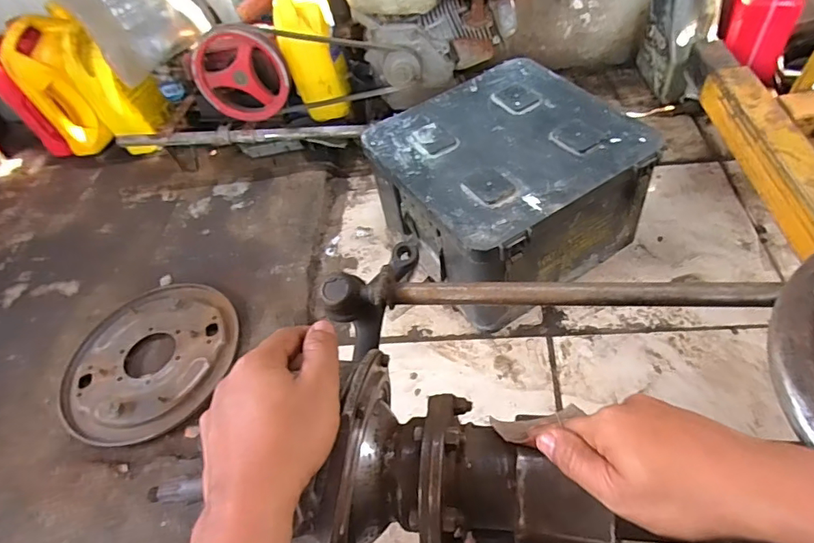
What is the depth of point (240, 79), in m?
0.968
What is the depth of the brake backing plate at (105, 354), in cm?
85.2
